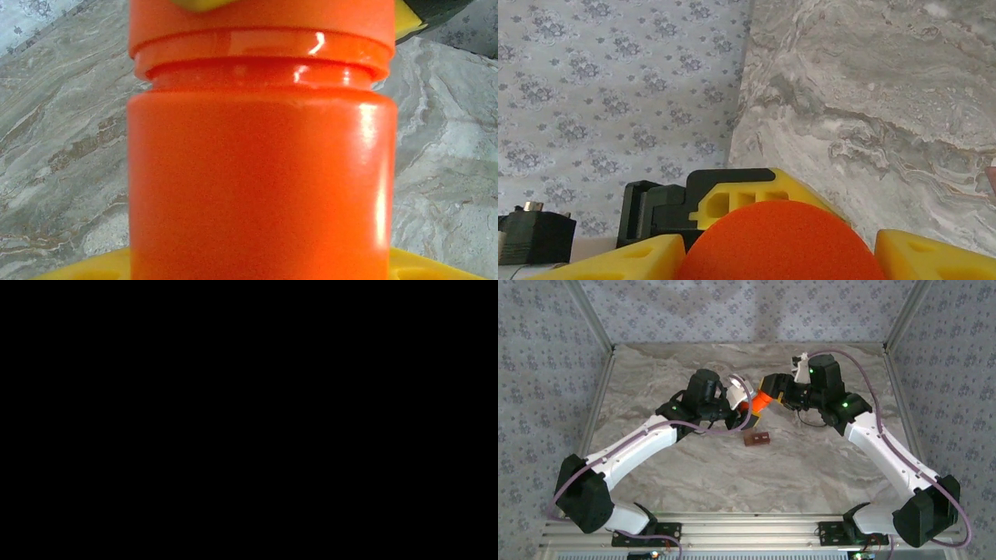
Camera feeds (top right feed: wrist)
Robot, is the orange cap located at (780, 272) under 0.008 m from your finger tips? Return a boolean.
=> false
